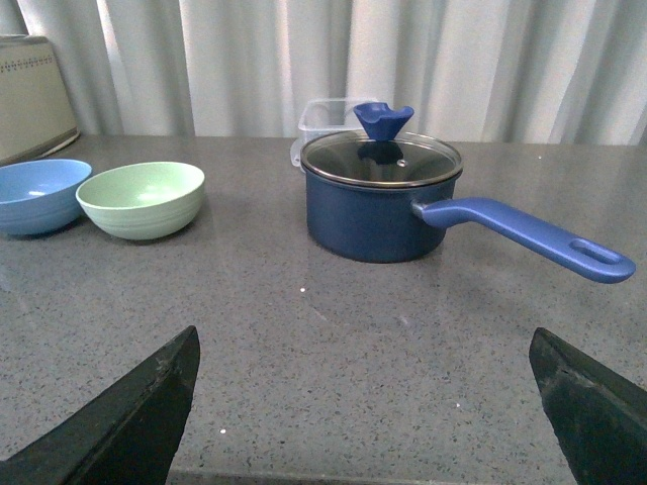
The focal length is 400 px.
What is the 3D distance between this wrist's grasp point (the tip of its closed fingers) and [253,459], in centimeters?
17.8

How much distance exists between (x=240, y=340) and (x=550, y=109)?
0.736m

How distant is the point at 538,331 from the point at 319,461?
0.183m

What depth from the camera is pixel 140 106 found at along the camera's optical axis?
2.618 feet

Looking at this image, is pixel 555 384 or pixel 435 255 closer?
pixel 555 384

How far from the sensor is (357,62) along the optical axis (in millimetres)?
725

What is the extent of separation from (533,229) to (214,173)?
0.496 m

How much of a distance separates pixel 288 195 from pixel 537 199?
34.6cm

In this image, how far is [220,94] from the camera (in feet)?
2.554

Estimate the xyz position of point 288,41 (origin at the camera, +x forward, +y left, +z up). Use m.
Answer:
(0.712, 0.063, 0.365)

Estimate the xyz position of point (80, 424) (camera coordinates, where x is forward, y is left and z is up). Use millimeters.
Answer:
(66, 41, -30)

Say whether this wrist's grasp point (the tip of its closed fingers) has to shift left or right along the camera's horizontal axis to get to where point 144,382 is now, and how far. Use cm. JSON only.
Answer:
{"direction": "left", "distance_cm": 4.3}

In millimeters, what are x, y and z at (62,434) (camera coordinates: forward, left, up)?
(64, 42, -30)

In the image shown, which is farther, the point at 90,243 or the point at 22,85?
the point at 22,85

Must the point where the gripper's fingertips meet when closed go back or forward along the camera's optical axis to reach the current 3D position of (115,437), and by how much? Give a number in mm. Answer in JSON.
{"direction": "back", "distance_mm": 34}

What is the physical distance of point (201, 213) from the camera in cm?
51.5

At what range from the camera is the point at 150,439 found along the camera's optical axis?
0.077 meters

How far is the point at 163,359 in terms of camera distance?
84 millimetres

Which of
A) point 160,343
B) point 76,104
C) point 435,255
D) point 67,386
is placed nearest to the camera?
point 67,386

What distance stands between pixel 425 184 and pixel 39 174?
484 millimetres

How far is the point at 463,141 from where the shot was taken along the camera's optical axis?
2.577 ft

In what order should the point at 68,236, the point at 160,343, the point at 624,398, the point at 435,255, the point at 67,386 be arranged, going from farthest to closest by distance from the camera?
the point at 68,236 > the point at 435,255 > the point at 160,343 > the point at 67,386 > the point at 624,398

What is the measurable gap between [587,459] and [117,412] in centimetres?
9.2

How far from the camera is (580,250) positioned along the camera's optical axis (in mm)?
258

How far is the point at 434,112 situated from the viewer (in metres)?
0.773

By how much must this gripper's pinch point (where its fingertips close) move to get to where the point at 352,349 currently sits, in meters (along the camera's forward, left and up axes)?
(0.212, -0.014, -0.056)

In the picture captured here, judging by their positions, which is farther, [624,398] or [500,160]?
[500,160]
